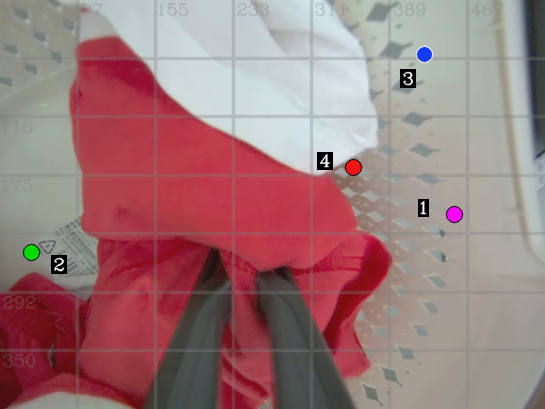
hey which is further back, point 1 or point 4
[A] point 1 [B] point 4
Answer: [B] point 4
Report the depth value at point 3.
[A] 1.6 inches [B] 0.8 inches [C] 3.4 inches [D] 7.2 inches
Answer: [C] 3.4 inches
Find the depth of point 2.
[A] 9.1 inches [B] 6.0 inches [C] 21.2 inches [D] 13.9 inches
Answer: [B] 6.0 inches
